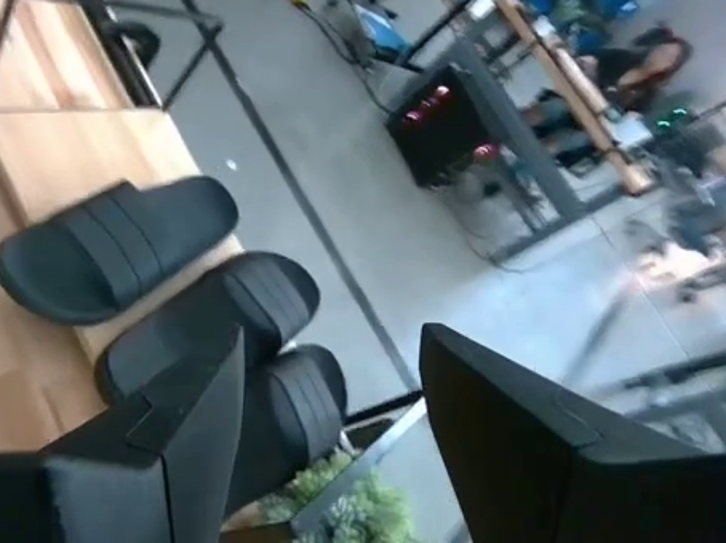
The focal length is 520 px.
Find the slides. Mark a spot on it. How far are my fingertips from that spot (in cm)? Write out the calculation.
Where the fingertips would meet: pixel (340, 344), depth ≈ 10.9 cm
Slides: pixel (112, 246), depth ≈ 40.2 cm
Forward = object depth - fingertip depth = 40.2 - 10.9 = 29.3 cm
Right of the fingertips ≈ -14.8 cm
Down from the fingertips ≈ -2.6 cm
Straight-line distance = √(forward² + right² + down²) = √(29.3² + (-14.8)² + (-2.6)²) = 32.9 cm
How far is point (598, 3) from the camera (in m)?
2.965
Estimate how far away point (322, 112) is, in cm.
269.8
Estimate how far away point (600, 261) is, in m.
4.235
